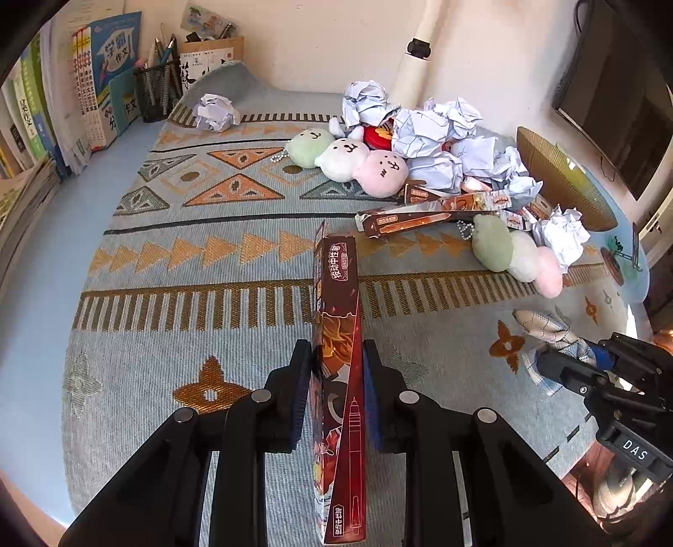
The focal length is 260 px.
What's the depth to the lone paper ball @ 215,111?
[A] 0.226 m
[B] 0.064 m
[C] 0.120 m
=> A
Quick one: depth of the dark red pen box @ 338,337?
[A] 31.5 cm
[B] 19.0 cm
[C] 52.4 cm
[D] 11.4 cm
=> D
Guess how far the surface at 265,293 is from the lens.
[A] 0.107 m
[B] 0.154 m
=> B
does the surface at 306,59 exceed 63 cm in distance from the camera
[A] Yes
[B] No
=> B
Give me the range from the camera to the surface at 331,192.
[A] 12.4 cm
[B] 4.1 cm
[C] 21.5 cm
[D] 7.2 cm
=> C
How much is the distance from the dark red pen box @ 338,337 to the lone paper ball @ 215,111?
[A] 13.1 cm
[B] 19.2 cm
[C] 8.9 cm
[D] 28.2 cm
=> D
